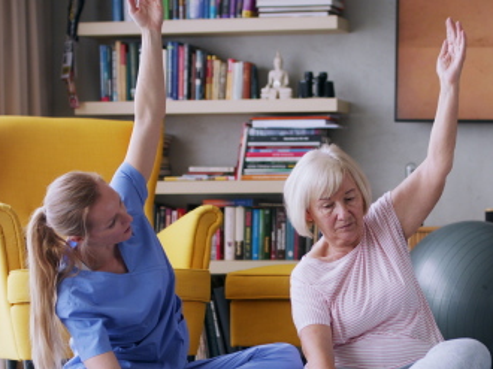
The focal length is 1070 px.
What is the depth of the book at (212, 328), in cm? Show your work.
Endpoints: (210, 300), (216, 355)
True size ≈ 24.2 cm
Size in pixels = √((216 - 210)² + (355 - 300)²) = 55 px
Depth = focal length × true size / size in pixels = 1070 × 24.2 / 55 = 470.8 cm
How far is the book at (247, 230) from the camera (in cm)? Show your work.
Endpoints: (248, 207), (247, 259)
True size ≈ 23.5 cm
Size in pixels = √((248 - 247)² + (259 - 207)²) = 52 px
Depth = focal length × true size / size in pixels = 1070 × 23.5 / 52 = 483.6 cm
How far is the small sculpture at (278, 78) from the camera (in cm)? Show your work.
Endpoints: (276, 51), (276, 99)
True size ≈ 21.6 cm
Size in pixels = 99 - 51 = 48 px
Depth = focal length × true size / size in pixels = 1070 × 21.6 / 48 = 481.5 cm
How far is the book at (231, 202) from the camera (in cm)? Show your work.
Endpoints: (201, 203), (254, 203)
True size ≈ 24.5 cm
Size in pixels = 254 - 201 = 53 px
Depth = focal length × true size / size in pixels = 1070 × 24.5 / 53 = 494.6 cm
